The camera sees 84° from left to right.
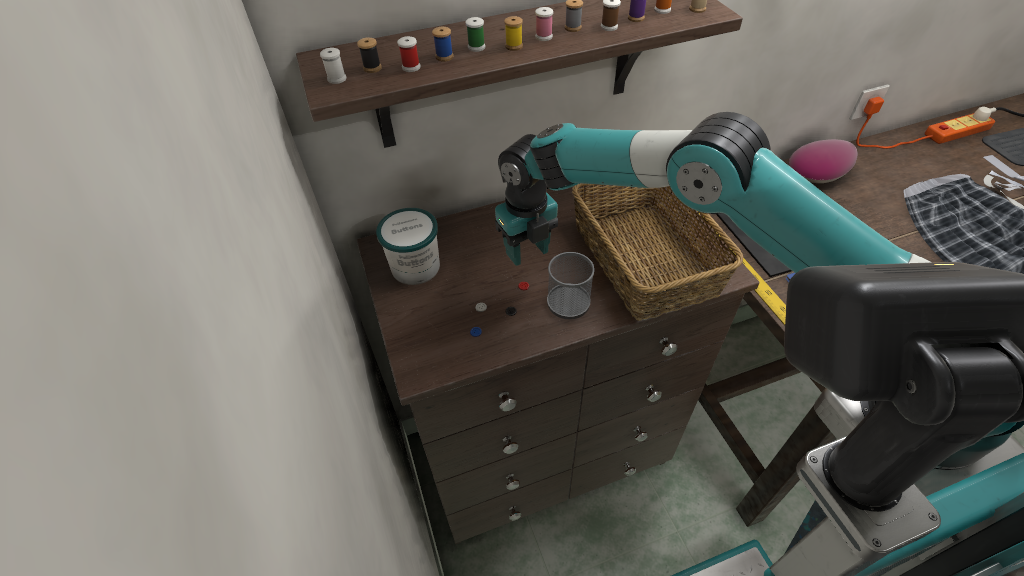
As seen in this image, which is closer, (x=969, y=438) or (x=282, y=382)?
(x=969, y=438)

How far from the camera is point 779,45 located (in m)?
1.26

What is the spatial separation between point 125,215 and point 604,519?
170.8 centimetres

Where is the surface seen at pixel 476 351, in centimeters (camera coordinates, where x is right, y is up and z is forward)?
(-6.4, -11.4, 102.0)

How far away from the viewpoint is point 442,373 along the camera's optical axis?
99.2cm

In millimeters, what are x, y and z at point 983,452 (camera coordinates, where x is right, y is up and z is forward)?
(509, -177, 613)

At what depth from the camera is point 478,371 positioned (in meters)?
0.99

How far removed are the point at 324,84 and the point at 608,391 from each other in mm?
825

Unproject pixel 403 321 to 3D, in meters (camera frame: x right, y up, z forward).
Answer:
(-0.204, -0.063, 1.069)

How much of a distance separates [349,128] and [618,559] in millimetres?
1358

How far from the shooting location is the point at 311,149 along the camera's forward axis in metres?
1.05

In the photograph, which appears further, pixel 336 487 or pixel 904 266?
pixel 336 487

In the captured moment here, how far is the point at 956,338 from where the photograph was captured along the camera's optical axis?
0.990 ft

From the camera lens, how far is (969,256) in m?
1.27

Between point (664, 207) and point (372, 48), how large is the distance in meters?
0.67

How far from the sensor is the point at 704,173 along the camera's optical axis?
24.52 inches

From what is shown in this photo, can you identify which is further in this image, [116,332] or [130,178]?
[130,178]

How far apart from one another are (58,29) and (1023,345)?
0.46m

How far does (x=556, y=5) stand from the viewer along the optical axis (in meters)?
1.00

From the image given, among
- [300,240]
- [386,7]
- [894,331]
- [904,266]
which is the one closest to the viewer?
[894,331]

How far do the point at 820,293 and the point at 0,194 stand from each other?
14.19 inches

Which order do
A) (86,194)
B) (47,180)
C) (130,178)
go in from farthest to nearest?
1. (130,178)
2. (86,194)
3. (47,180)

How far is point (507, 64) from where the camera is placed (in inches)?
34.28
